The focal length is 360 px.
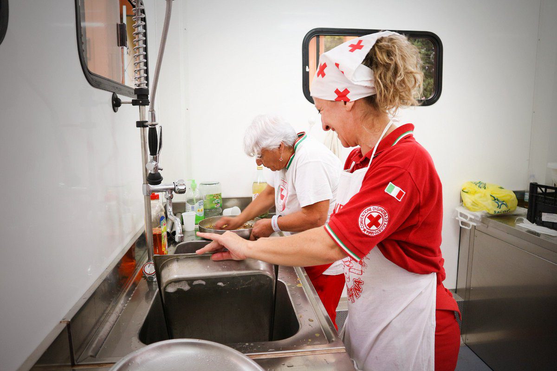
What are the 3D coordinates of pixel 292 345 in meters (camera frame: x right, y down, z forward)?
(0.04, 0.45, 1.00)

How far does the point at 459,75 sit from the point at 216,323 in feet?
9.80

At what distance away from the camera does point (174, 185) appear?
52.4 inches

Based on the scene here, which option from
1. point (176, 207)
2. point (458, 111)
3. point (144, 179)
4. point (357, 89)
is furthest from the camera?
point (458, 111)

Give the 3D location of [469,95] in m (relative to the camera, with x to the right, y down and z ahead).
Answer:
(1.71, -0.81, 3.19)

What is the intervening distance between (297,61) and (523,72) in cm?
206

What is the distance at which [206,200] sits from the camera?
2.77 meters

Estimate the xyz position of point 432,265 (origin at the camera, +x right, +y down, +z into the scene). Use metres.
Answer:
(0.50, 0.26, 1.15)

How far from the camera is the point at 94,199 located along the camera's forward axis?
3.85 ft

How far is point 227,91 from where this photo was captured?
2.94 meters

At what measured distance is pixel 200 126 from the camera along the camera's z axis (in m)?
2.95

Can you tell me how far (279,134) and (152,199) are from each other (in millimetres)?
771

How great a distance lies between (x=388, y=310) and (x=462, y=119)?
259 cm

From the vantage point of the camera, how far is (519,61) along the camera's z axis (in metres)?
3.18

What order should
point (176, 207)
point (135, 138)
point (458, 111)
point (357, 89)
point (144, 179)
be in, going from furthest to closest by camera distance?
point (458, 111) > point (176, 207) > point (135, 138) > point (144, 179) > point (357, 89)

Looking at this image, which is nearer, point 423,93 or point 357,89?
point 357,89

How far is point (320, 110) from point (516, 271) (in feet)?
7.31

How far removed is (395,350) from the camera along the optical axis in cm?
120

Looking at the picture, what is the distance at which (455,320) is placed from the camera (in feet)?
4.21

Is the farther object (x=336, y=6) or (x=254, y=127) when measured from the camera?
(x=336, y=6)

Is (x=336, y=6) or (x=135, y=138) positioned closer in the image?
(x=135, y=138)

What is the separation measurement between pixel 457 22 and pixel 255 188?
2.27 meters

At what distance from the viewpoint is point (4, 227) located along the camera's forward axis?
2.27 ft
